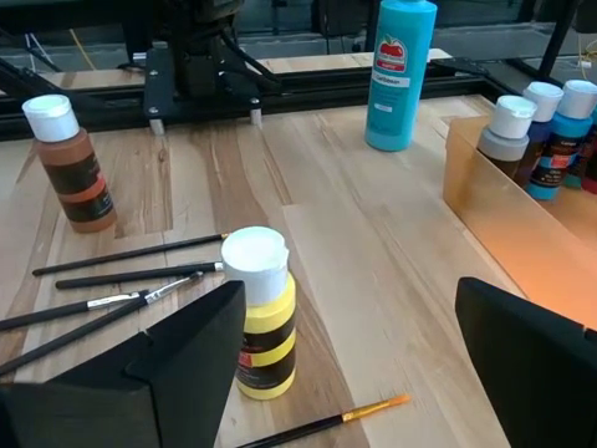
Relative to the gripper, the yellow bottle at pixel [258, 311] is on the left.
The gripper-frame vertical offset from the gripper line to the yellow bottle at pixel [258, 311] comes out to 39 millimeters down.
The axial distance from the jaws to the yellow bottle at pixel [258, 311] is 51 millimeters.
